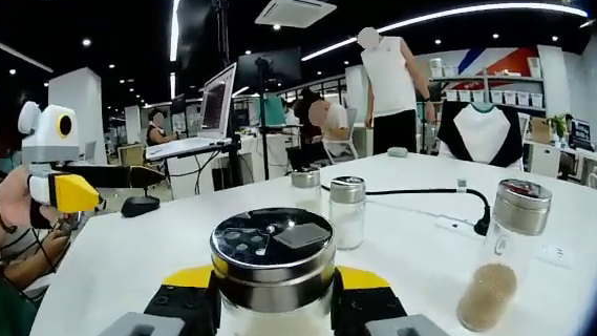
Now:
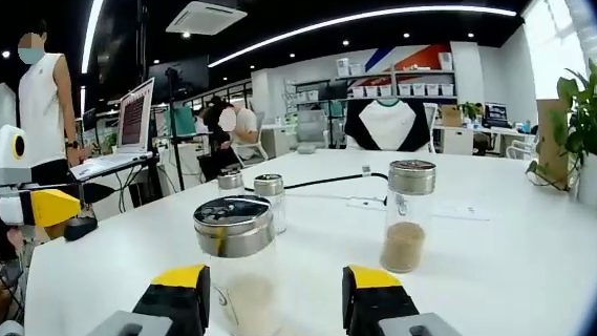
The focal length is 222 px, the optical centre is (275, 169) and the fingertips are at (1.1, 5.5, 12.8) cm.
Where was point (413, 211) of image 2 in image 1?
[511, 252]
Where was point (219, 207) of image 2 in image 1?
[253, 229]
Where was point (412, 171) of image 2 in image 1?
[525, 199]
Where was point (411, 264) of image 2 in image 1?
[491, 321]
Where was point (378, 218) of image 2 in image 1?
[466, 249]
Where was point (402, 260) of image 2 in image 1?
[482, 315]
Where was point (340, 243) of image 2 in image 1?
[420, 275]
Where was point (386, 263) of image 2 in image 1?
[463, 313]
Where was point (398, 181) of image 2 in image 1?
[506, 208]
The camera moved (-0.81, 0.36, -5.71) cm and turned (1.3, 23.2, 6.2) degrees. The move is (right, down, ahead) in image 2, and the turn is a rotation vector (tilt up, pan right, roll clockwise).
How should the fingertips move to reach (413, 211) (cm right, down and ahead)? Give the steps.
Match in image 1: (511, 252)
Lens distortion: too large to triangulate
Estimated depth ≈ 18.6 cm
Right of the camera ≈ 13.6 cm
Down from the camera ≈ 4.2 cm
From the fingertips = (right, down, depth) − fingertips = (13.6, 4.2, 18.6) − (1.1, 5.5, 12.8) = (12.5, -1.3, 5.8) cm
Would closing now pinch that exact spot? no
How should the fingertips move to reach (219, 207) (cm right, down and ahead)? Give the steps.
Match in image 1: (253, 229)
Lens distortion: small
Without the rotation = (253, 229) rotated by (-1.3, -23.2, -6.2) degrees = (161, 250)
Disparity in x = 161 − 219 = -58 px
Pixels from centre = 161 − 275 = -114 px
Depth = (focal length × move right − pixels from centre × move ahead) ÷ disparity = (222 × (-0.81) − (-114) × (-5.71)) ÷ (-58) = (-179.82 − 650.94) ÷ (-58) = -830.76 ÷ (-58) = 14.3 cm
Right of the camera = (x − centre x) × depth ÷ focal length = (219 − 275) × 14.3 ÷ 222 = -3.6 cm
Down from the camera = (y − centre y) × depth ÷ focal length = (207 − 169) × 14.3 ÷ 222 = 2.4 cm
From the fingertips = (right, down, depth) − fingertips = (-3.6, 2.4, 14.3) − (1.1, 5.5, 12.8) = (-4.7, -3.1, 1.5) cm
Would closing now pinch that exact spot? no
